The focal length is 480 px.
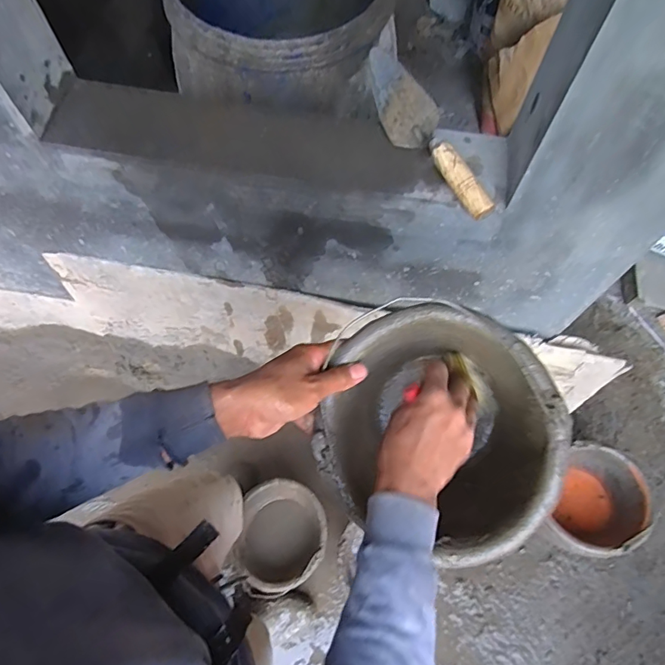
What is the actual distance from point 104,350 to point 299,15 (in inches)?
42.70

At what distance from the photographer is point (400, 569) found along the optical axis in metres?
0.383

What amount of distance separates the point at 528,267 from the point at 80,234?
33.17 inches

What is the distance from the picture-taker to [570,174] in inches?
23.78

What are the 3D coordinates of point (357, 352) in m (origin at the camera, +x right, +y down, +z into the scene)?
(0.027, 0.021, 0.501)

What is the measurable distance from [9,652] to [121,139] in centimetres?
69.6

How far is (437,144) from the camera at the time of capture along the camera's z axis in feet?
2.223

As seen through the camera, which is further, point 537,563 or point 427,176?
point 537,563

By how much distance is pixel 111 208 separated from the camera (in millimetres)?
855

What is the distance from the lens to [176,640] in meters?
0.345

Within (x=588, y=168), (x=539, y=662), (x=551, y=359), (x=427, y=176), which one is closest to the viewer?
(x=588, y=168)

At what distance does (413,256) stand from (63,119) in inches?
23.61

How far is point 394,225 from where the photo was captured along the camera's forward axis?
75.3cm

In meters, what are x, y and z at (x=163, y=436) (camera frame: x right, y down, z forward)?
(-0.146, 0.089, 0.413)

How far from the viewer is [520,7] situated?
1.692 meters

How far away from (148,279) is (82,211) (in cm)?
21.4

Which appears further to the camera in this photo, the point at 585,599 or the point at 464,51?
the point at 464,51

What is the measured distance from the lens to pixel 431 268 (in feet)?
2.783

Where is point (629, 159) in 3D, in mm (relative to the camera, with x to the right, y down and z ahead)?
(353, -206, 569)

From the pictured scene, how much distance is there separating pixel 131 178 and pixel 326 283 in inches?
15.32

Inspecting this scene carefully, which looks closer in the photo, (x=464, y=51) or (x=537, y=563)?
(x=537, y=563)

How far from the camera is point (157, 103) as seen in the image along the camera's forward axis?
78.7 centimetres

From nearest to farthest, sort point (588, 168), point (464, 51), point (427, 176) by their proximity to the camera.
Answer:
point (588, 168) → point (427, 176) → point (464, 51)
